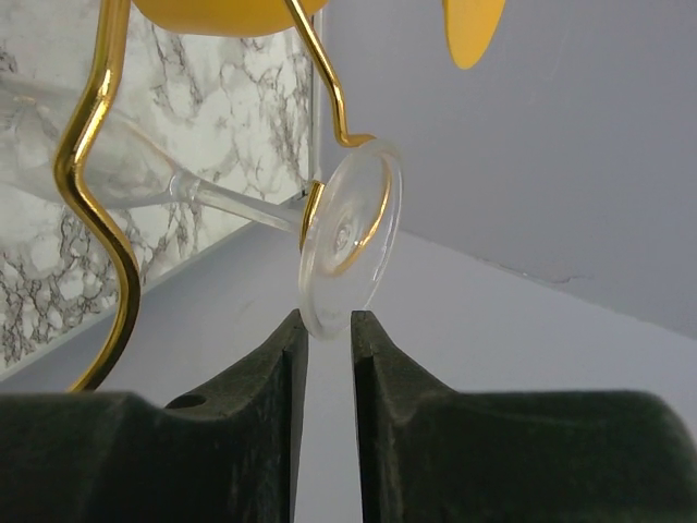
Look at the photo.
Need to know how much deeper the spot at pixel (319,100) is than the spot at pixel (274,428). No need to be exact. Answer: About 532 millimetres
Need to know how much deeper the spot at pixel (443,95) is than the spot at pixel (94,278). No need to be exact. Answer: About 122 millimetres
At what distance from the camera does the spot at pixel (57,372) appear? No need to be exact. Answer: About 404 millimetres
